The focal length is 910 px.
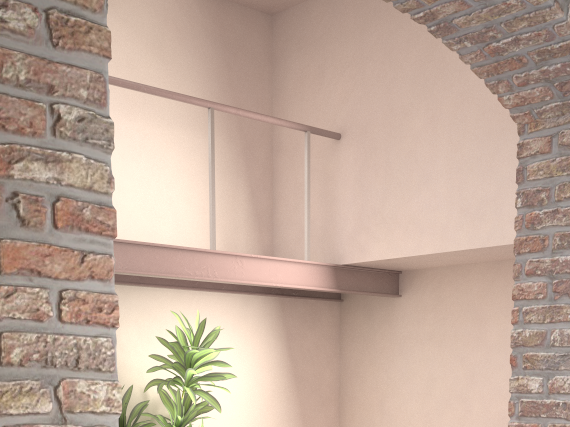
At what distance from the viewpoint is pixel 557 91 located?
308cm

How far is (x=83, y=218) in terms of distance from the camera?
171 centimetres

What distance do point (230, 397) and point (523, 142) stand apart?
178 inches

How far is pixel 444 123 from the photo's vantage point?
6.62 metres

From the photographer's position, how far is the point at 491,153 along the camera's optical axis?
20.6 ft

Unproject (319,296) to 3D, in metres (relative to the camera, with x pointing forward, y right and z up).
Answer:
(8.00, 0.29, -0.69)

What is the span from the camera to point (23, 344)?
1.60m

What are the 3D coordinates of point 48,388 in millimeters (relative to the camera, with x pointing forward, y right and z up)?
(1617, -422, -301)

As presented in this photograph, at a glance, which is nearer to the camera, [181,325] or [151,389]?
[181,325]

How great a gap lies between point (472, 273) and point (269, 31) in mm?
2615

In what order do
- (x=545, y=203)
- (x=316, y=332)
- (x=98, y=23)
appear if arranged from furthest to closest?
1. (x=316, y=332)
2. (x=545, y=203)
3. (x=98, y=23)

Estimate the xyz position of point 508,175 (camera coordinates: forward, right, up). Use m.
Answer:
(6.14, 1.44, 0.23)

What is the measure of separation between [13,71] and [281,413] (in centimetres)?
620

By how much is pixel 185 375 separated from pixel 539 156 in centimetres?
363

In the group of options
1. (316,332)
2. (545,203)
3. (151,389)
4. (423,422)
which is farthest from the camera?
(316,332)

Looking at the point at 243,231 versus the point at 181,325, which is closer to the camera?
the point at 181,325

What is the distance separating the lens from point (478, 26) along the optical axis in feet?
9.65

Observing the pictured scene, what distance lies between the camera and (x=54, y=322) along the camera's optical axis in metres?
1.65

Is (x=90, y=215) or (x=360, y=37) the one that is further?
(x=360, y=37)

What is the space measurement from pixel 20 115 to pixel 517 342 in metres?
2.01

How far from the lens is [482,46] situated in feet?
9.91

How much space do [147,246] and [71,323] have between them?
4.50 m

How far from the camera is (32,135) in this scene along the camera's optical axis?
5.52 ft
